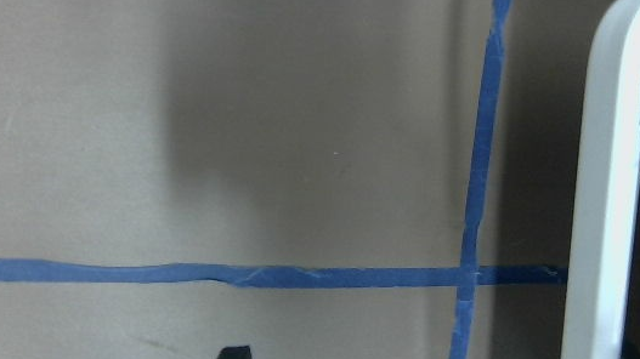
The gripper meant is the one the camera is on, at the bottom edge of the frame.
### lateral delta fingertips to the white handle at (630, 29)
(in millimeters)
right: 57

